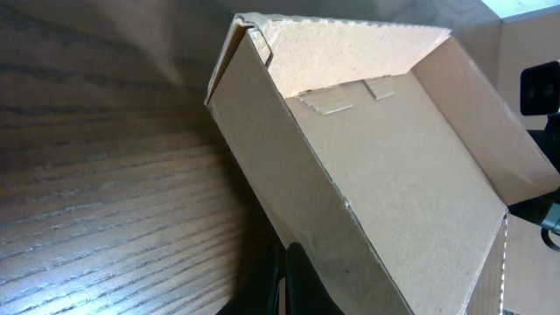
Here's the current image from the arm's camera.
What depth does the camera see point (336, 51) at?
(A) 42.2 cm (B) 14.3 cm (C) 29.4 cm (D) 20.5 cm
B
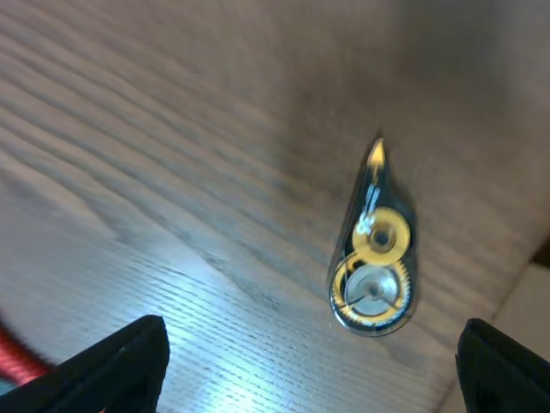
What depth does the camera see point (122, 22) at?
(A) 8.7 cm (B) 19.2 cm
B
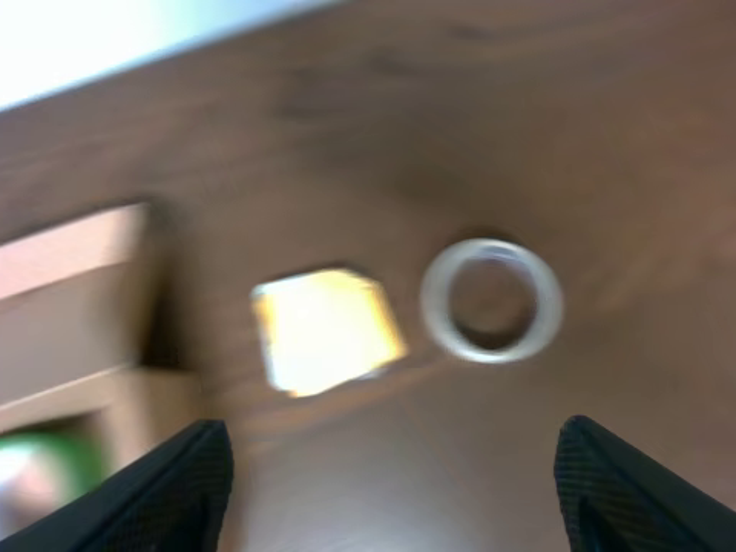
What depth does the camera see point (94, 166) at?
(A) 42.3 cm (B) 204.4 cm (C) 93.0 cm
A
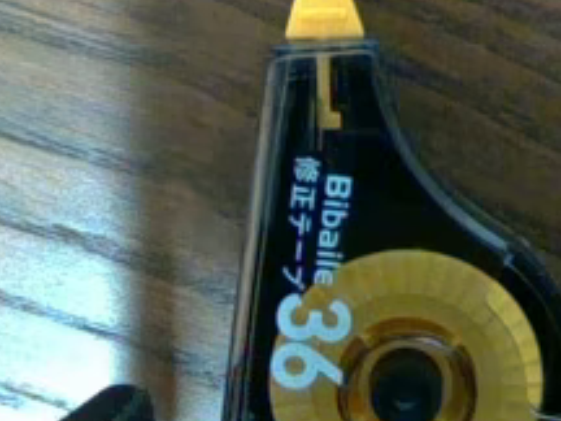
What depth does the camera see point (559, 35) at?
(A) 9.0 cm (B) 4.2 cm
A
